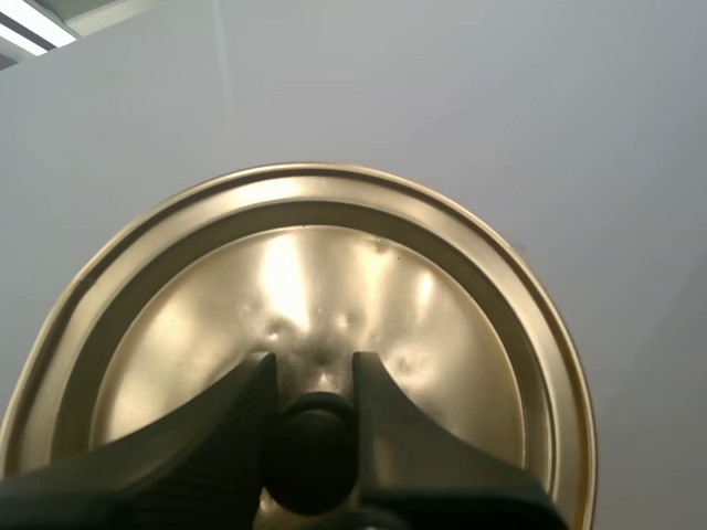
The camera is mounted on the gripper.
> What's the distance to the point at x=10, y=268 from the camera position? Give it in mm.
320 mm
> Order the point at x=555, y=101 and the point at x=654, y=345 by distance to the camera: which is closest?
the point at x=555, y=101
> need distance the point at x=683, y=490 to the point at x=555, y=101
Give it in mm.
465 mm
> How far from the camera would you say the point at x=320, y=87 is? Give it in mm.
348 mm
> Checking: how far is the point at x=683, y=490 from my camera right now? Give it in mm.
488 mm
